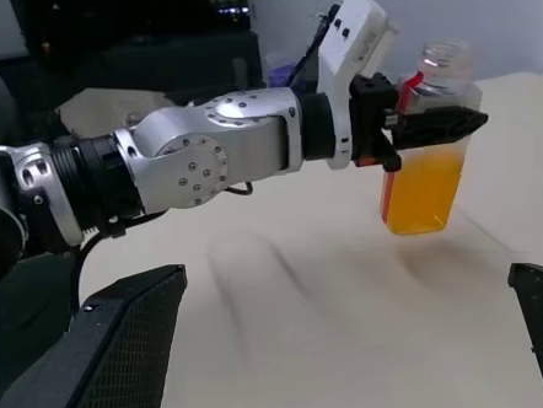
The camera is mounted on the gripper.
The 3D distance between pixel x=479, y=277 and pixel x=155, y=203 comes to 26.7 centimeters.
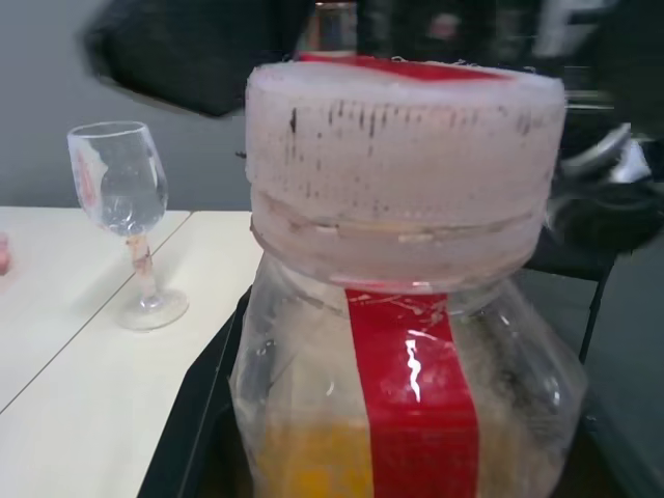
The 3D distance between pixel x=158, y=209 and pixel x=258, y=471 comes to 34.6 centimeters.
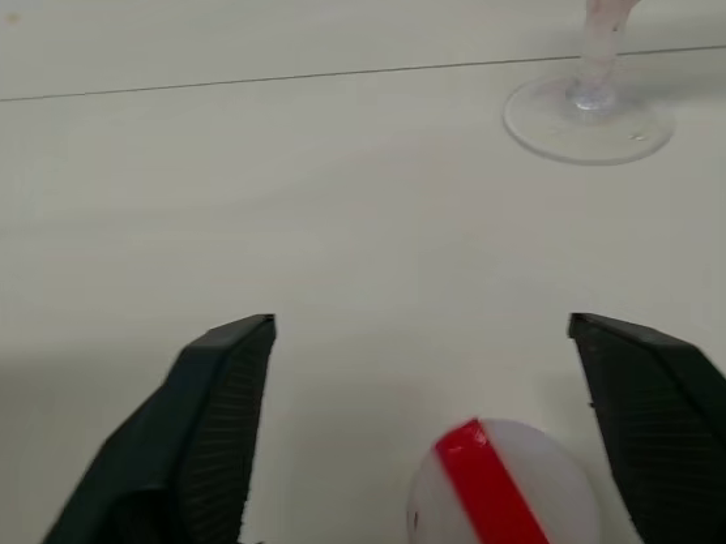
The 3D distance between pixel x=436, y=500 and pixel x=522, y=106 comes to 21.4 centimeters.
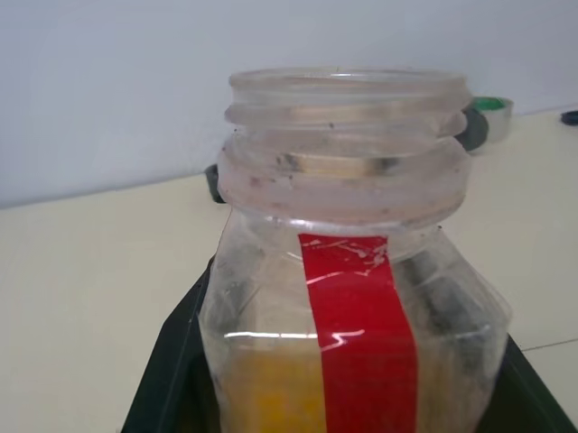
The 3D distance between pixel x=491, y=122 and pixel x=204, y=198 comes to 37.1 centimeters.
